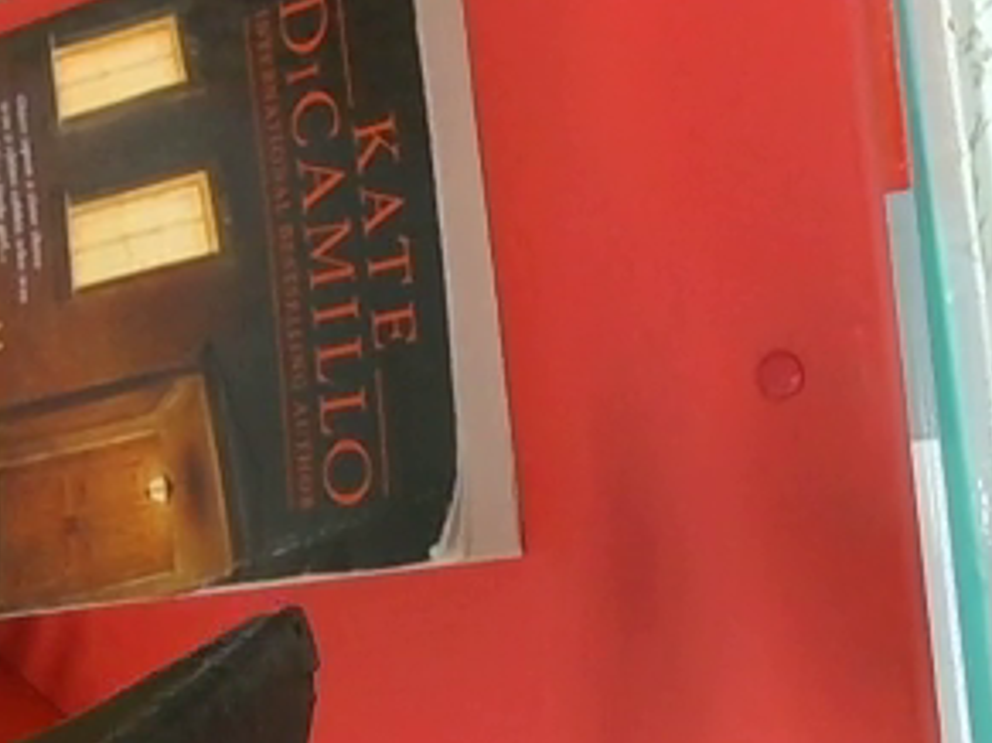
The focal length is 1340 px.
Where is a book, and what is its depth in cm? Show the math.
Position in the image: (127, 281)
Endpoints: (82, 6), (152, 595)
Apparent size = sqrt((152 - 82)**2 + (595 - 6)**2) = 593 px
Real size ~ 12.6 cm
Depth = focal length * real size / apparent size = 1340 * 12.6 / 593 = 28.5 cm
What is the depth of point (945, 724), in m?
0.22
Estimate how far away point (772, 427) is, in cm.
23.4
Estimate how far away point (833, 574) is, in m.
0.23
